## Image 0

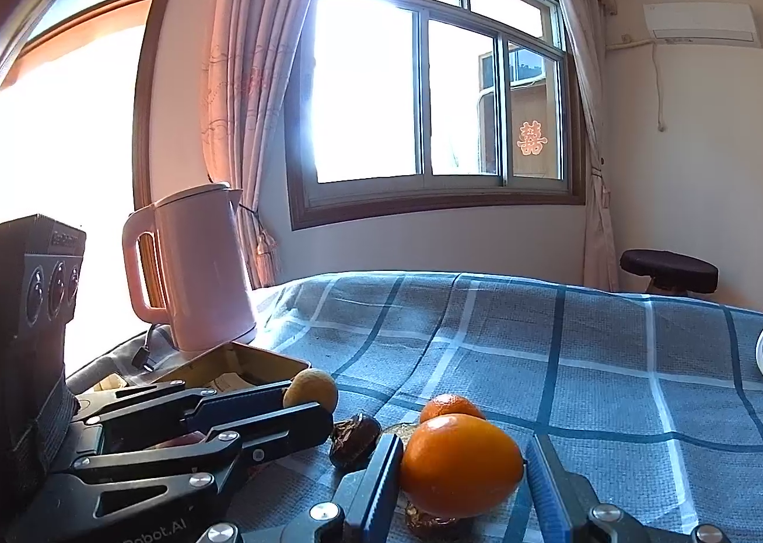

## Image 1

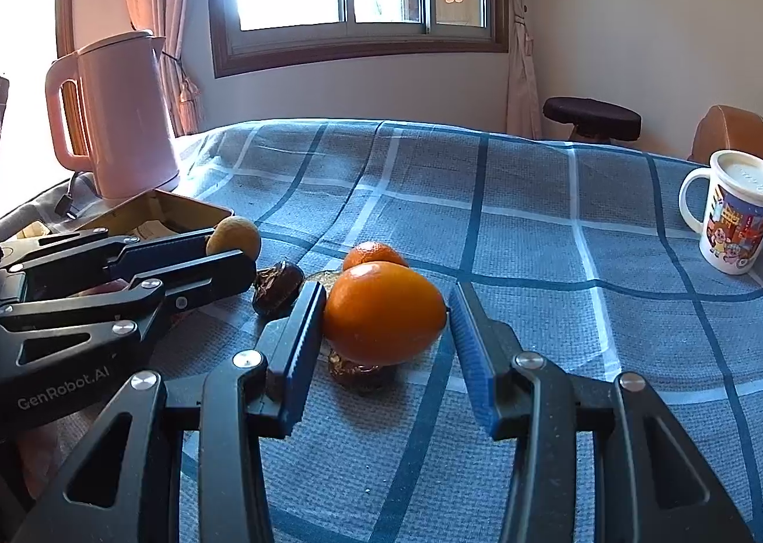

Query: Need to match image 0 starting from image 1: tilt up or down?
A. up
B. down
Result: A. up
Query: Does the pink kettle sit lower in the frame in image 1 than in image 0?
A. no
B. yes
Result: A. no
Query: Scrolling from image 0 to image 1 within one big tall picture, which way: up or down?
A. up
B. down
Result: B. down
